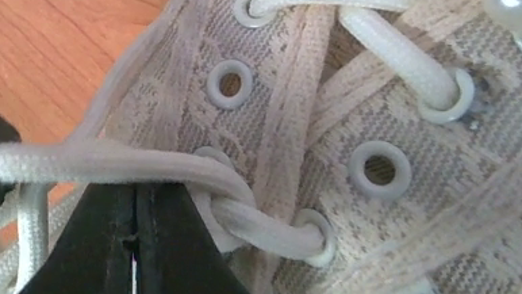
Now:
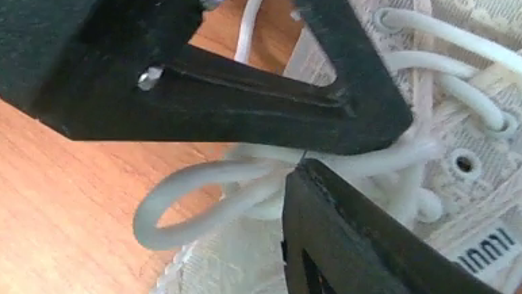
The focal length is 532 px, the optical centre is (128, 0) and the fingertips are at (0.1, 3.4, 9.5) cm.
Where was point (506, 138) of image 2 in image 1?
[460, 123]
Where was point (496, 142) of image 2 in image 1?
[440, 130]
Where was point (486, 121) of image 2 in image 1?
[416, 91]
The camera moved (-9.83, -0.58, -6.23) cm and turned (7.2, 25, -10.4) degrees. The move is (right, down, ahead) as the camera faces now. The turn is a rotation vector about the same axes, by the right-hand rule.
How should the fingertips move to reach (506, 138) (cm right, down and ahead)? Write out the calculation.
In image 1: (460, 123)
Lens distortion: small
Corrected for the turn = (460, 123) rotated by (-7.2, -25, 10.4) degrees = (172, 206)
Parallax in x = 172 − 506 = -334 px
Pixels from centre = 172 − 128 = 44 px
Depth = (focal length × move right − pixels from centre × move ahead) / parallax = (532 × (-9.83) − 44 × (-6.23)) / (-334) = (-5229.56 − (-274.12)) / (-334) = -4955.44 / (-334) = 14.8 cm
Right of the camera ≈ 10.7 cm
Down from the camera ≈ 3.9 cm
Offset = (right, down, depth) − fingertips = (10.7, 3.9, 14.8) − (0.1, 3.4, 9.5) = (10.6, 0.5, 5.3) cm
Between the fingers? no
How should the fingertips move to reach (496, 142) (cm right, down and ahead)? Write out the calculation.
In image 1: (440, 130)
Lens distortion: small
Corrected for the turn = (440, 130) rotated by (-7.2, -25, 10.4) degrees = (155, 212)
Parallax in x = 155 − 496 = -341 px
Pixels from centre = 155 − 128 = 27 px
Depth = (focal length × move right − pixels from centre × move ahead) / parallax = (532 × (-9.83) − 27 × (-6.23)) / (-341) = (-5229.56 − (-168.21)) / (-341) = -5061.35 / (-341) = 14.8 cm
Right of the camera ≈ 10.4 cm
Down from the camera ≈ 4.0 cm
Offset = (right, down, depth) − fingertips = (10.4, 4.0, 14.8) − (0.1, 3.4, 9.5) = (10.3, 0.6, 5.3) cm
Between the fingers? no
